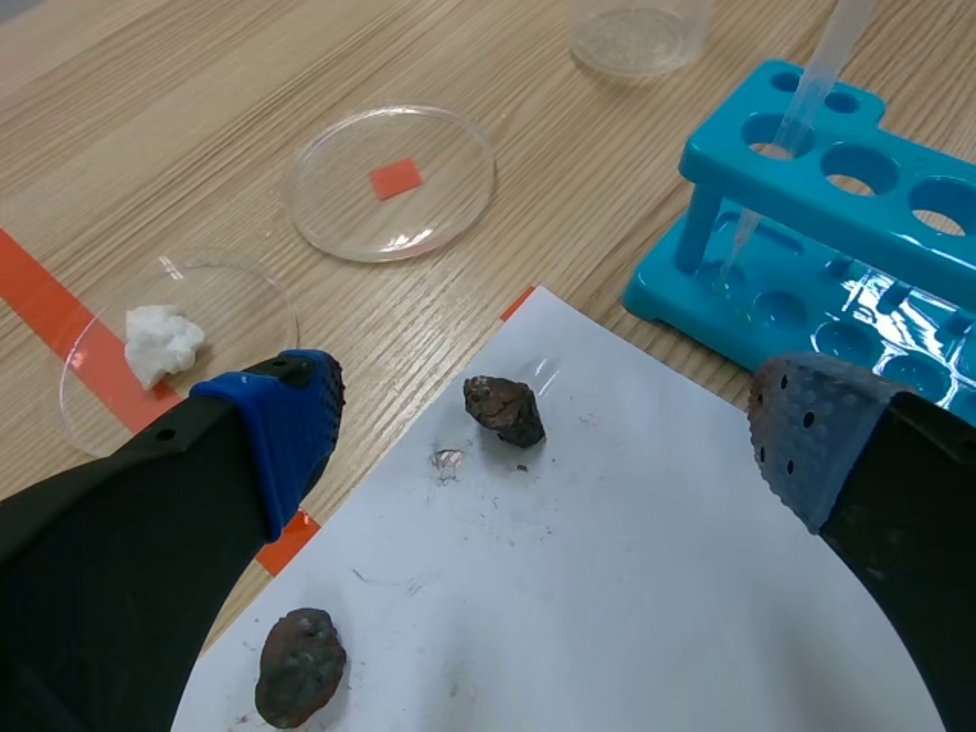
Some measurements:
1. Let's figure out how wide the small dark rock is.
0.025 meters
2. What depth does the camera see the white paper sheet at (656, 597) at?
0.172 meters
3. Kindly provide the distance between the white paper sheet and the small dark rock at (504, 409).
0.070 meters
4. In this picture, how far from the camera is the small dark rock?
0.184 meters
